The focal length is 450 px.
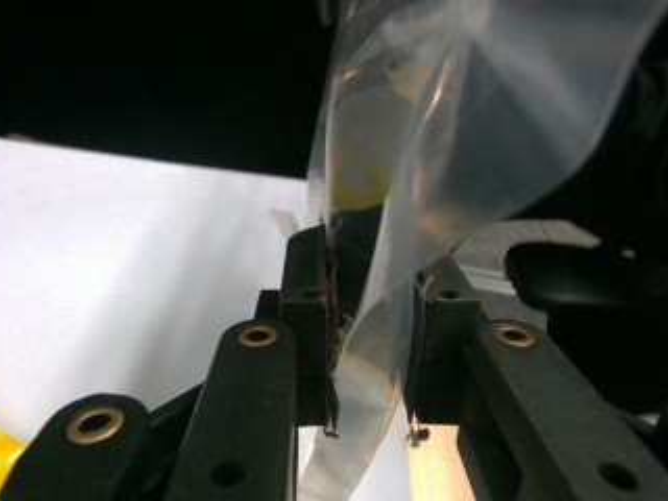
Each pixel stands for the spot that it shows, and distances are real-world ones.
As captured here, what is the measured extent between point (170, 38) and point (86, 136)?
0.348m

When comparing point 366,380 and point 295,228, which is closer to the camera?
point 366,380

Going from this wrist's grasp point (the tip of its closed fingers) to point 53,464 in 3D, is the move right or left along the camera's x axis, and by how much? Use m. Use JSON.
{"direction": "left", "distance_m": 0.038}

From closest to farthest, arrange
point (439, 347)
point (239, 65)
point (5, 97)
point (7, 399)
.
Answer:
point (439, 347)
point (7, 399)
point (239, 65)
point (5, 97)

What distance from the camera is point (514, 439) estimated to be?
5.8 cm

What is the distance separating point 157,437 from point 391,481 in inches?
9.56

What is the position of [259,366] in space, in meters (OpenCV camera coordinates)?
(-0.011, 0.017, 0.066)

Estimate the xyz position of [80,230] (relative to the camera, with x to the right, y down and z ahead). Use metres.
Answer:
(-0.228, -0.018, 0.394)

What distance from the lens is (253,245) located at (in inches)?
16.43

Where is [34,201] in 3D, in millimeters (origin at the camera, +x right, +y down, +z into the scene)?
(-284, -47, 414)

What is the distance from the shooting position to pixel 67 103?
966mm

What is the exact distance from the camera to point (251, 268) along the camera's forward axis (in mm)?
393

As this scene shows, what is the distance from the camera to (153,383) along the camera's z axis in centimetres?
29.1

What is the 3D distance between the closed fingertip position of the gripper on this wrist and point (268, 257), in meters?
0.301

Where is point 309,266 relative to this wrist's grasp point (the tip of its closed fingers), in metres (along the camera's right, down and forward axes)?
(-0.011, -0.003, -0.023)

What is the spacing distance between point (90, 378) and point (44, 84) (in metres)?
0.941

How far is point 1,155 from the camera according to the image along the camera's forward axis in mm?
462

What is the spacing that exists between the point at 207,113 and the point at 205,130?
0.112ft

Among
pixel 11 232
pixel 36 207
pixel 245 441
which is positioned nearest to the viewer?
pixel 245 441

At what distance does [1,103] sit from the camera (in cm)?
103.9

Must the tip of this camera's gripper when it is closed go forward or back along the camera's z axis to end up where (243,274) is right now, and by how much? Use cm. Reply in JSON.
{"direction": "forward", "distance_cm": 27.2}

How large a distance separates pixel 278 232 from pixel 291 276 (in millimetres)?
355

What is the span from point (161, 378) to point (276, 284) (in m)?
0.123

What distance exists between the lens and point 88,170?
0.469 m

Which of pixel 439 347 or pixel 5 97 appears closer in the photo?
pixel 439 347

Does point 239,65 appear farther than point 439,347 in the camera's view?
Yes

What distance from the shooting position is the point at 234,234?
42.5 cm
